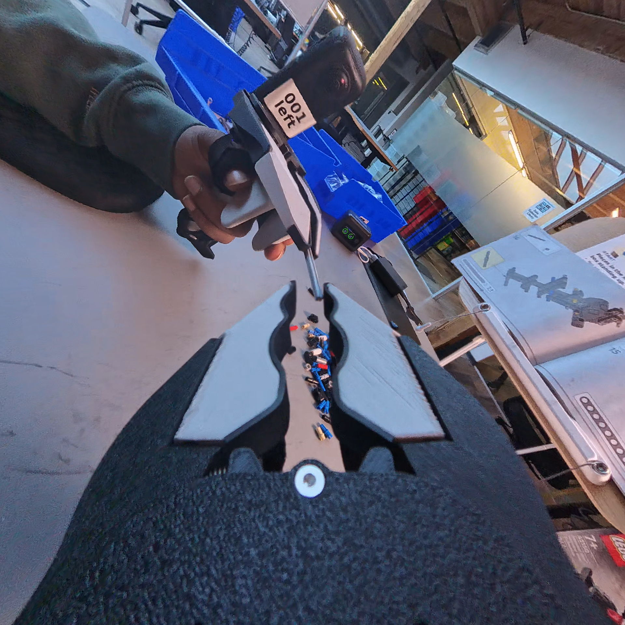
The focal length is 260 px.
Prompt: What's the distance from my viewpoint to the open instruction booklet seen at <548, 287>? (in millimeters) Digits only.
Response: 338

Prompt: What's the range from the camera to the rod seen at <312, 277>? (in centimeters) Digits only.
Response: 14.9

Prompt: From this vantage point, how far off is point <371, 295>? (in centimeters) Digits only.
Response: 56.1

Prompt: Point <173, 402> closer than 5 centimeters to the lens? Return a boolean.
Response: False

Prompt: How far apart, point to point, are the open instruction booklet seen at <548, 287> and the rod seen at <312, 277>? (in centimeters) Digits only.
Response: 35.8

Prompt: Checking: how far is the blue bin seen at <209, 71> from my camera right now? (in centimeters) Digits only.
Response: 46.6

